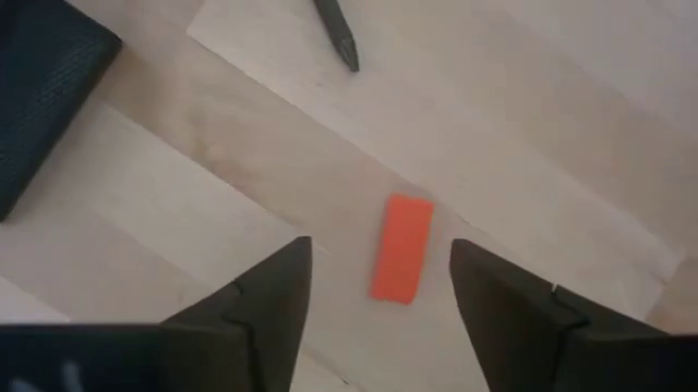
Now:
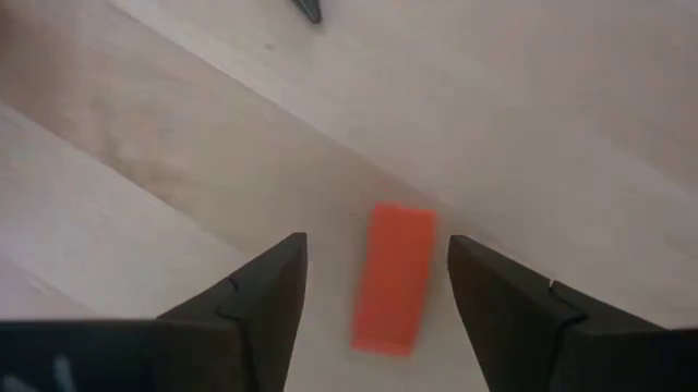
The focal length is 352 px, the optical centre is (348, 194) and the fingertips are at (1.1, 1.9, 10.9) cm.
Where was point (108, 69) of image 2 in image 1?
[199, 91]
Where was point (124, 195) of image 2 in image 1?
[209, 183]
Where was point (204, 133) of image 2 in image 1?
[270, 142]
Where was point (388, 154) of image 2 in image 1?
[400, 161]
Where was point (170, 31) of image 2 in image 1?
[248, 68]
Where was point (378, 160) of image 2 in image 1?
[393, 165]
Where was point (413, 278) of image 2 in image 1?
[416, 249]
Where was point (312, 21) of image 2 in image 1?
[352, 70]
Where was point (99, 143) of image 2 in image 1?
[192, 145]
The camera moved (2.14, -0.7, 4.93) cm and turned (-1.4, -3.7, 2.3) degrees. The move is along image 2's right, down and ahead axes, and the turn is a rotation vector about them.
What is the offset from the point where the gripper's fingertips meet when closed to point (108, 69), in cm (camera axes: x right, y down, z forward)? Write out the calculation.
Match in image 1: (199, 91)
Lens distortion: small
Without the rotation = (199, 91) rotated by (1.4, 3.7, -2.3) degrees = (220, 90)
Shift in x = 220 − 108 = 112 px
Pixels from centre = 220 − 348 = -128 px
Depth = (focal length × move right − pixels from centre × move ahead) / shift = (352 × 2.14 − (-128) × 4.93) / 112 = (753.28 − (-631.04)) / 112 = 1384.32 / 112 = 12.4 cm
Right of the camera = (x − centre x) × depth / focal length = (108 − 348) × 12.4 / 352 = -8.5 cm
Down from the camera = (y − centre y) × depth / focal length = (69 − 194) × 12.4 / 352 = -4.4 cm
Offset = (right, down, depth) − fingertips = (-8.5, -4.4, 12.4) − (1.1, 1.9, 10.9) = (-9.6, -6.3, 1.5) cm
Would the fingertips close on that exact spot? no
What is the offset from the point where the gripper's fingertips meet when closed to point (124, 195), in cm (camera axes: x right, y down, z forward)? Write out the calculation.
Match in image 1: (209, 183)
Lens distortion: small
Without the rotation = (209, 183) rotated by (1.4, 3.7, -2.3) degrees = (234, 180)
Shift in x = 234 − 124 = 110 px
Pixels from centre = 234 − 348 = -114 px
Depth = (focal length × move right − pixels from centre × move ahead) / shift = (352 × 2.14 − (-114) × 4.93) / 110 = (753.28 − (-562.02)) / 110 = 1315.3 / 110 = 12.0 cm
Right of the camera = (x − centre x) × depth / focal length = (124 − 348) × 12.0 / 352 = -7.6 cm
Down from the camera = (y − centre y) × depth / focal length = (195 − 194) × 12.0 / 352 = 0.0 cm
Offset = (right, down, depth) − fingertips = (-7.6, 0.0, 12.0) − (1.1, 1.9, 10.9) = (-8.7, -1.9, 1.1) cm
Would the fingertips close on that exact spot? no
